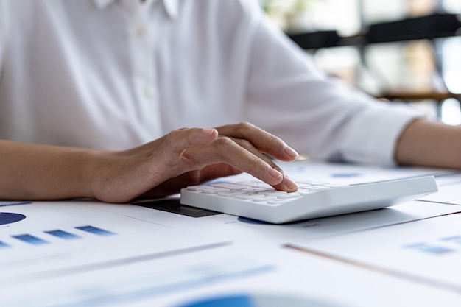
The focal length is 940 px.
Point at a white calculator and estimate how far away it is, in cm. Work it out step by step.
Pixel: (304, 198)
Edge pixels: (180, 202), (437, 189)
Span in the image = √((437 - 180)² + (202 - 189)²) = 257 px
Real span ≈ 18.5 cm
Distance from the camera = focal length × real span / span in the image = 940 × 18.5 / 257 = 67.7 cm
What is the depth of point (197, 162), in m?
0.76
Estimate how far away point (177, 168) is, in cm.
74.9
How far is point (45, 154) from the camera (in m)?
0.82
